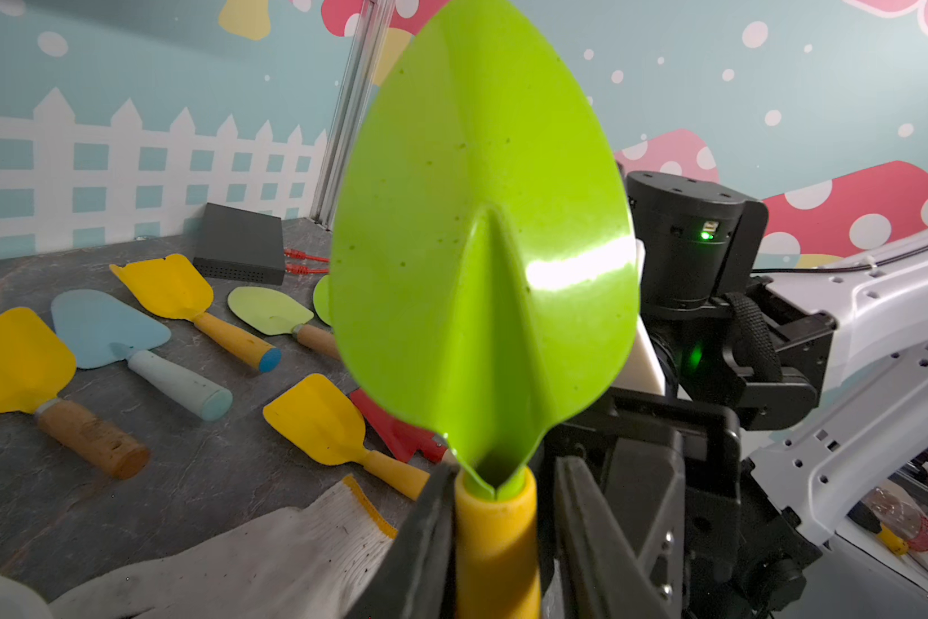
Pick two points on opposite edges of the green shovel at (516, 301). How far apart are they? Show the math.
Physical size ≈ 6.4 cm
Endpoints: (332, 313), (638, 294)
Apparent size = √((638 - 332)² + (313 - 294)²) = 307 px
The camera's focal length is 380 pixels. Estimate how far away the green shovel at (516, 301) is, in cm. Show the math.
Distance = focal length · physical size / apparent size = 380 · 6.4 / 307 = 7.9 cm
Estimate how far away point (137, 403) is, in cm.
31.9
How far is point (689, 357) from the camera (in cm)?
20.5
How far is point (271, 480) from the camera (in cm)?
31.4
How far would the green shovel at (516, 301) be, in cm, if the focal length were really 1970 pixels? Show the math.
Distance = focal length · physical size / apparent size = 1970 · 6.4 / 307 = 41.1 cm
